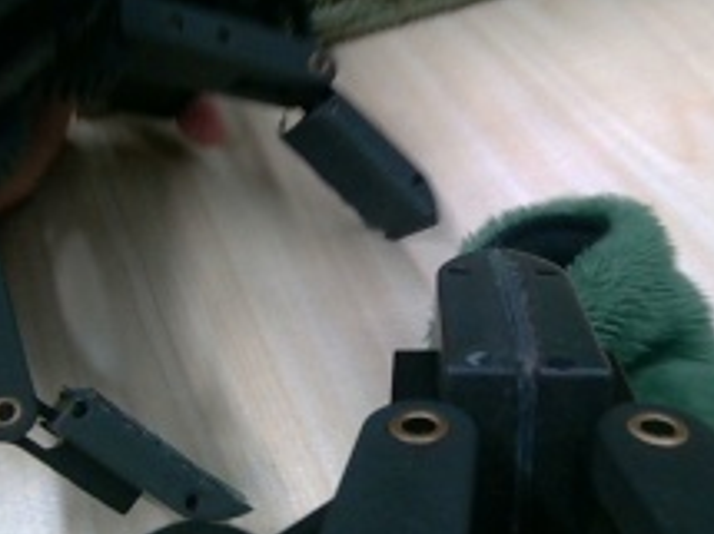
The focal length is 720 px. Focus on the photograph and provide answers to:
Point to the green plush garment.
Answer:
(652, 306)

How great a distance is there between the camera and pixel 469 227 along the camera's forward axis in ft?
0.648

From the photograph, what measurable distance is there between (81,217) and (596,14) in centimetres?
18.0

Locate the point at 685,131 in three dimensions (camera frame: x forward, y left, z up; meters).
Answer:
(0.208, -0.099, 0.041)

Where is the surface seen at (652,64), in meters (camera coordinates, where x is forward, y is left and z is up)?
(0.225, -0.096, 0.066)

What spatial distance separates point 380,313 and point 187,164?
0.081 metres

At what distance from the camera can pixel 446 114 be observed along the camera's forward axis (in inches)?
8.79

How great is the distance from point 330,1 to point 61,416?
15.4 centimetres

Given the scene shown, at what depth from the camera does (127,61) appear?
15.5 centimetres

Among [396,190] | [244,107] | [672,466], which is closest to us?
[672,466]

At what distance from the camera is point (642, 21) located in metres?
0.237

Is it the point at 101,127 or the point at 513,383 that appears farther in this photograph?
the point at 101,127

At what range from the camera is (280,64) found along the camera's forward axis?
6.54 inches

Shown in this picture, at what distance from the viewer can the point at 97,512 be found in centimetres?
16.6

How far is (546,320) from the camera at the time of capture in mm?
83

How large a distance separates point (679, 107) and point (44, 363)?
19.3 cm

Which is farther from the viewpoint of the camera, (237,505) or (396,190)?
(396,190)

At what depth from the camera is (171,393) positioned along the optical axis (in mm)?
181
